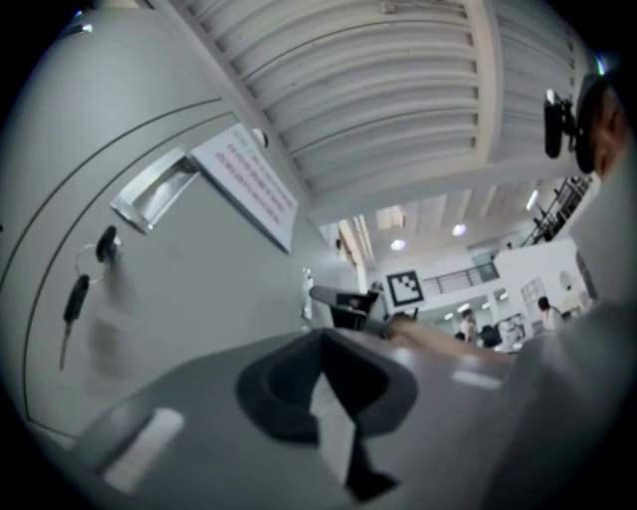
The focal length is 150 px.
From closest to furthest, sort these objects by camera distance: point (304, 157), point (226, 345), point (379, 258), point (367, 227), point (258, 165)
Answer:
point (226, 345) < point (258, 165) < point (304, 157) < point (367, 227) < point (379, 258)

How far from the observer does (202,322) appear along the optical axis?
0.366ft

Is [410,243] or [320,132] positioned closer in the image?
[320,132]

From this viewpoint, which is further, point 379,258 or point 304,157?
point 379,258

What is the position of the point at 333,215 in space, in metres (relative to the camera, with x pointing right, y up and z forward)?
(0.139, 0.406, 1.478)

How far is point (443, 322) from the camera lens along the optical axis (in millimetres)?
5065

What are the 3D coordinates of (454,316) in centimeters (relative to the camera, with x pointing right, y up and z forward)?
(576.2, -259.7, 490.9)

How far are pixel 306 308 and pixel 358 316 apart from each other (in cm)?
10.8

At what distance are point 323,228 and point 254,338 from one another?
6.623 ft

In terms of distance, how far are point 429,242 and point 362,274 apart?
304.4cm

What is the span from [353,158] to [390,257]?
5.913 m

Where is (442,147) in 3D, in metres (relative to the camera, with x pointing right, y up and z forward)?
(1.172, 1.037, 1.010)

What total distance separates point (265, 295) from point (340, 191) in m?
1.428

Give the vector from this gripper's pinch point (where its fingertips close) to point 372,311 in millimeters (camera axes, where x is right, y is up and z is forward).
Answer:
(67, -26, 92)

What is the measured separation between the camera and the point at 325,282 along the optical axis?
0.424m

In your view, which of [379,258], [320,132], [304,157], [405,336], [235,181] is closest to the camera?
[235,181]

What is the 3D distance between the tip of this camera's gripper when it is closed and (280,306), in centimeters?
13.5

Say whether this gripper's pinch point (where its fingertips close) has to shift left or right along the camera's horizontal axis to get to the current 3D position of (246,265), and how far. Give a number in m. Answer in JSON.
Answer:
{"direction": "left", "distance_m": 0.102}

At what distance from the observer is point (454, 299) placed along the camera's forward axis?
4696 millimetres

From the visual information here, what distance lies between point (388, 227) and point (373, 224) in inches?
23.71

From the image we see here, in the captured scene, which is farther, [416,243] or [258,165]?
[416,243]

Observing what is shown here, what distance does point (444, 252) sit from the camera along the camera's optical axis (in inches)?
208.66

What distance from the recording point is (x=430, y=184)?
1.096m

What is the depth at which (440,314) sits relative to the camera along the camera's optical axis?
5122 millimetres

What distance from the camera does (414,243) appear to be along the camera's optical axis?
551.3 centimetres

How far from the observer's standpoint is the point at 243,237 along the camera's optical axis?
7.26 inches

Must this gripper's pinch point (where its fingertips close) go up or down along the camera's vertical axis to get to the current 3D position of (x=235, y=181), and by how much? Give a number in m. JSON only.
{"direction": "up", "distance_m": 0.156}
